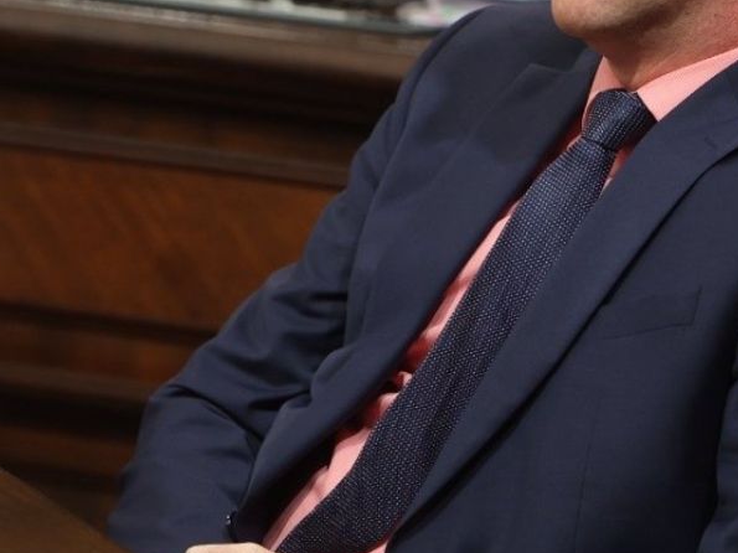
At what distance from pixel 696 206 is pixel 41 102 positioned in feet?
6.99

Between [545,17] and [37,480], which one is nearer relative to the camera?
[545,17]

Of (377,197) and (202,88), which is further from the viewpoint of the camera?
(202,88)

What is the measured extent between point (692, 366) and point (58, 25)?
2.06m

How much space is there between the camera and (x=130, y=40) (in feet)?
19.4

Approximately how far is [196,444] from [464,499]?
459mm

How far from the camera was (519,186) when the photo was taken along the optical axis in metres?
4.43

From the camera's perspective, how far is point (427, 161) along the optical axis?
4.55 metres

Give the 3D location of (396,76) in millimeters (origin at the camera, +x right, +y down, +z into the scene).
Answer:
(25, -184, 5679)

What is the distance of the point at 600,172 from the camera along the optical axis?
4.28 m

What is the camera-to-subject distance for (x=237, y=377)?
465 cm

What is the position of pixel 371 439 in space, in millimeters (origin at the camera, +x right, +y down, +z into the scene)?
(2, 113, 4290)

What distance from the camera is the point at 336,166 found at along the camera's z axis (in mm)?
5906

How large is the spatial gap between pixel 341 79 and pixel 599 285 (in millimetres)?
1701

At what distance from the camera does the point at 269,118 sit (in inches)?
234

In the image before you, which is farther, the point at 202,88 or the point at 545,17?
the point at 202,88

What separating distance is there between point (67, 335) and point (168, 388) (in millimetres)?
1460

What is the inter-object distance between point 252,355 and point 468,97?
25cm

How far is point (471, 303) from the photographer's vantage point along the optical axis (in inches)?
168

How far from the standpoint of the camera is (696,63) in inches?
168

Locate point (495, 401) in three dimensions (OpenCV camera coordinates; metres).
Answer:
(0.08, 0.08, 4.09)
